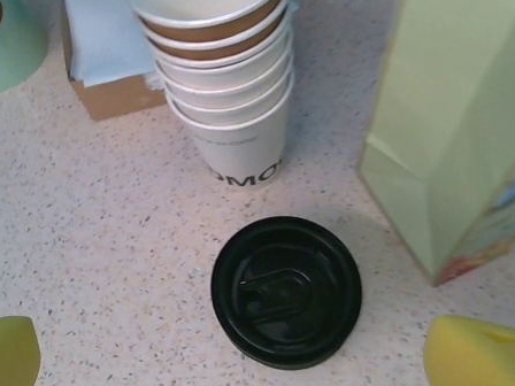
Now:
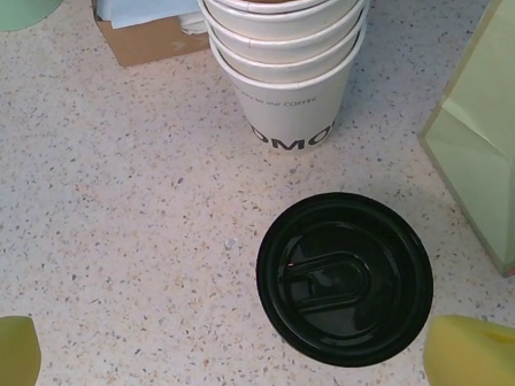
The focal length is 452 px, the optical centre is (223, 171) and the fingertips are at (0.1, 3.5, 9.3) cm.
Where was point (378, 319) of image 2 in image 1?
[320, 324]
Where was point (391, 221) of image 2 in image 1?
[325, 238]
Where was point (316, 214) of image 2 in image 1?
[261, 236]
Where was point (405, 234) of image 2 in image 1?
[337, 249]
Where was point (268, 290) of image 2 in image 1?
[222, 306]
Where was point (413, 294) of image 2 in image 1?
[346, 299]
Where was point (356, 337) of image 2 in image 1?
[303, 341]
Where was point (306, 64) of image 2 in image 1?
[244, 108]
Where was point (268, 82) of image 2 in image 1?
[214, 124]
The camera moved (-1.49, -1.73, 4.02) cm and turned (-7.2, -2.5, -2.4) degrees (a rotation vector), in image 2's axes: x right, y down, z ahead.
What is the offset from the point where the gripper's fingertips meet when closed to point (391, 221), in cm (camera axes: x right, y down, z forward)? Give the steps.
Same point in image 1: (325, 238)
Lens distortion: small
Corrected for the turn = (325, 238) rotated by (7.2, 2.5, 2.4) degrees = (343, 186)
Parallax in x = 343 - 391 = -48 px
Pixels from centre = 343 - 223 = 120 px
Depth = (focal length * move right - pixels from centre * move ahead) / parallax = (452 * (-1.49) - 120 * 4.02) / (-48) = (-673.48 - 482.4) / (-48) = -1155.88 / (-48) = 24.1 cm
Right of the camera = (x - centre x) * depth / focal length = (391 - 223) * 24.1 / 452 = 9.0 cm
Down from the camera = (y - centre y) * depth / focal length = (221 - 171) * 24.1 / 452 = 2.7 cm
Offset = (right, down, depth) - fingertips = (9.0, 2.7, 24.1) - (0.1, 3.5, 9.3) = (8.9, -0.8, 14.8) cm
Between the fingers? no
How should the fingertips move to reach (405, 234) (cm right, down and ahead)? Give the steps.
Same point in image 1: (337, 249)
Lens distortion: small
Corrected for the turn = (337, 249) rotated by (7.2, 2.5, 2.4) degrees = (354, 197)
Parallax in x = 354 - 405 = -51 px
Pixels from centre = 354 - 223 = 131 px
Depth = (focal length * move right - pixels from centre * move ahead) / parallax = (452 * (-1.49) - 131 * 4.02) / (-51) = (-673.48 - 526.62) / (-51) = -1200.1 / (-51) = 23.5 cm
Right of the camera = (x - centre x) * depth / focal length = (405 - 223) * 23.5 / 452 = 9.5 cm
Down from the camera = (y - centre y) * depth / focal length = (234 - 171) * 23.5 / 452 = 3.3 cm
Offset = (right, down, depth) - fingertips = (9.5, 3.3, 23.5) - (0.1, 3.5, 9.3) = (9.4, -0.2, 14.2) cm
Between the fingers? no
